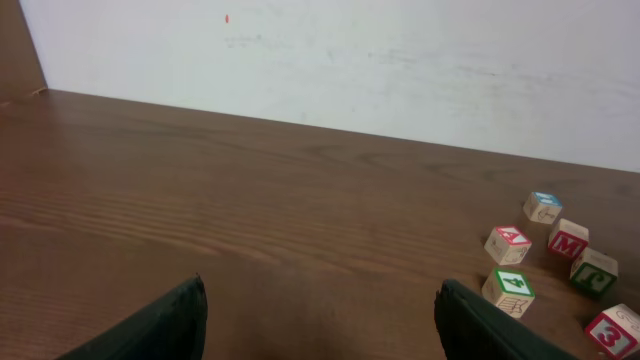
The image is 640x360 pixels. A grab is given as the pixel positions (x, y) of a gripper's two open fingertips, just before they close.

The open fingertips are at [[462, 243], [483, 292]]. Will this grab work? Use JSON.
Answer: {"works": false, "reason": "finger_hits_object"}

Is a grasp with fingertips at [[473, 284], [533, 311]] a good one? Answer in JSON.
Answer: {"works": true}

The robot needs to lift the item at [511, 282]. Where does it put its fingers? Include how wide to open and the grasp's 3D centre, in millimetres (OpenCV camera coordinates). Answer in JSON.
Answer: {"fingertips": [[469, 293], [537, 305]], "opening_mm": 65, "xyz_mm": [171, 113, 306]}

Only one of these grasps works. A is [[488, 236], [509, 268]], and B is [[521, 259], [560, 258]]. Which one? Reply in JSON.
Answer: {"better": "A", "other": "finger_hits_object"}

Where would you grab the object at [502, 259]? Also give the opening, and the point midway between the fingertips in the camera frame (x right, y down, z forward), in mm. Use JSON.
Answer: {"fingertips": [[480, 230], [525, 276]], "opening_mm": 73, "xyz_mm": [201, 80, 363]}

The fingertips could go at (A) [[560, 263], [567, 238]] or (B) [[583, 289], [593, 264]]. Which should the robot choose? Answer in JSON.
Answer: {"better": "B", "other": "slips"}

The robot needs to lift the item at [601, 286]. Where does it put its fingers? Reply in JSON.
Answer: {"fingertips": [[559, 262], [617, 289]]}

